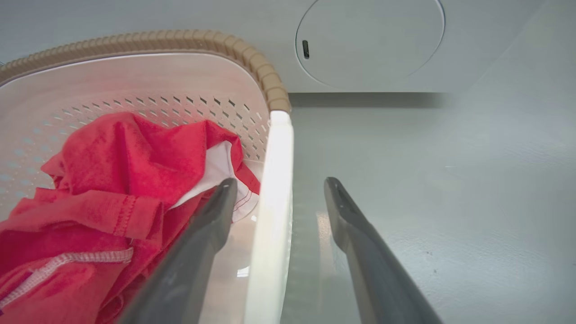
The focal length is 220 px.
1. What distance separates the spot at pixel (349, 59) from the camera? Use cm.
20.3 cm
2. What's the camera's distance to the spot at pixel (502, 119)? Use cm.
22.1 cm
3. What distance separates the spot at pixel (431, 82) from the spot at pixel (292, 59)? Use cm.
14.0 cm
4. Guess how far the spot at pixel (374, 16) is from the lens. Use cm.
16.1 cm
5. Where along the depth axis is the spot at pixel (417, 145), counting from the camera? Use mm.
233 mm
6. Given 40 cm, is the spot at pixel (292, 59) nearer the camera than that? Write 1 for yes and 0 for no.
1
